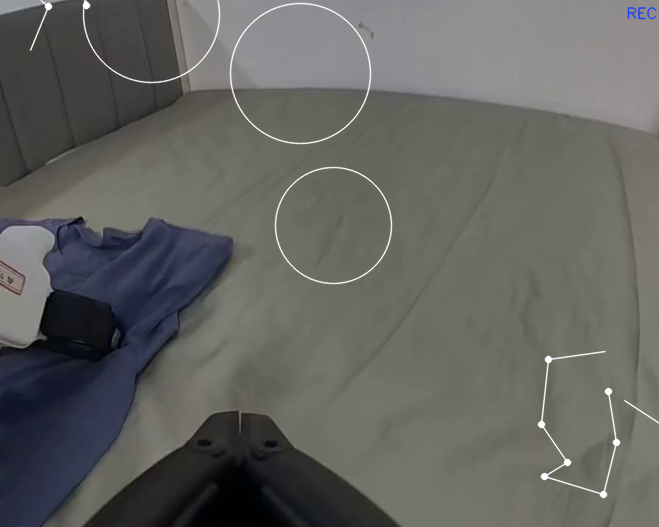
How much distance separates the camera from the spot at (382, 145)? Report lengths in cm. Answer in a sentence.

The estimated depth of the spot at (382, 145) from the camera is 72.2 centimeters.

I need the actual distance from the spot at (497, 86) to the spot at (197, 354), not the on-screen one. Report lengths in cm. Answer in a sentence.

The distance from the spot at (497, 86) to the spot at (197, 354) is 99.4 centimeters.

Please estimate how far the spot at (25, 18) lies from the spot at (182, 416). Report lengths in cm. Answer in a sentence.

Going straight from the spot at (25, 18) to the spot at (182, 416) covers 87.1 centimeters.

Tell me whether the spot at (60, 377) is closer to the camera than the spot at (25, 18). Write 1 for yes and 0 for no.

1

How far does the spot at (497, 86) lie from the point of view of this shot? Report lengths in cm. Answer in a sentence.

The z-distance from the camera to the spot at (497, 86) is 97.7 centimeters.

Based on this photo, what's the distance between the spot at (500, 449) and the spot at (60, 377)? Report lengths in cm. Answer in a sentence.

The vector from the spot at (500, 449) to the spot at (60, 377) has a length of 35.0 centimeters.

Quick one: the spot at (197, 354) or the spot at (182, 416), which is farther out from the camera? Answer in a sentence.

When the spot at (182, 416) and the spot at (197, 354) are compared by camera distance, the farther is the spot at (197, 354).

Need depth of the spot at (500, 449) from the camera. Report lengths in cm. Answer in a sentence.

Measured from the camera, the spot at (500, 449) is 26.6 centimeters away.

